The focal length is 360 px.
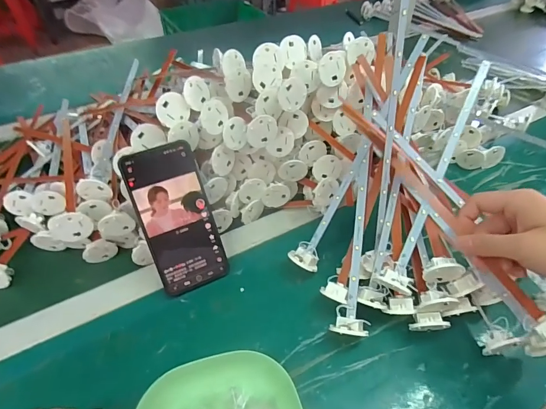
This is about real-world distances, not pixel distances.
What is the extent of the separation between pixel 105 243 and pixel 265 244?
0.198m

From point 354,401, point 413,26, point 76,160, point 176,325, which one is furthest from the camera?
point 413,26

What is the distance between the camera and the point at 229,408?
1.085 ft

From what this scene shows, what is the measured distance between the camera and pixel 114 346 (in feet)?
1.219

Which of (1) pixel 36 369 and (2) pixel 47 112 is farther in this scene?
(2) pixel 47 112

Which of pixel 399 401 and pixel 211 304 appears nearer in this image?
pixel 399 401

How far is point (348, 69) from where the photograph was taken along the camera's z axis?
0.440 meters

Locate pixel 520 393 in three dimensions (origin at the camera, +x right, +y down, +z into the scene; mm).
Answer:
(240, 183, 347)

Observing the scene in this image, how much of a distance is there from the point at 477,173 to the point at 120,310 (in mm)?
545

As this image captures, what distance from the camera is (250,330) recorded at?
0.389 metres

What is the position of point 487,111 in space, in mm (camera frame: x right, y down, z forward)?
(343, -149, 574)

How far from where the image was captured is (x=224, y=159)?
43.8cm

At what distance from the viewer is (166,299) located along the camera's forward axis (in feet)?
1.333

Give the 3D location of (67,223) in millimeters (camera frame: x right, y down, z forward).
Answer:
(-219, 20, 382)

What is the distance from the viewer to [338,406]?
33.6cm

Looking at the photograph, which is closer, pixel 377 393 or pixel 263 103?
pixel 377 393

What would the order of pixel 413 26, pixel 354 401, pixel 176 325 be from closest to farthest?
1. pixel 354 401
2. pixel 176 325
3. pixel 413 26

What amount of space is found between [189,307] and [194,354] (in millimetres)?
53

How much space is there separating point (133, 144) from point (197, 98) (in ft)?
0.294

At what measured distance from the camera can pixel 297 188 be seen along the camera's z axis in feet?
1.680

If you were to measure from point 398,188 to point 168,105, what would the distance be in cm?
27.2

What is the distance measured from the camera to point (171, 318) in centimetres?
39.3

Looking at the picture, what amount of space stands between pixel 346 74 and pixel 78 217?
35.2cm
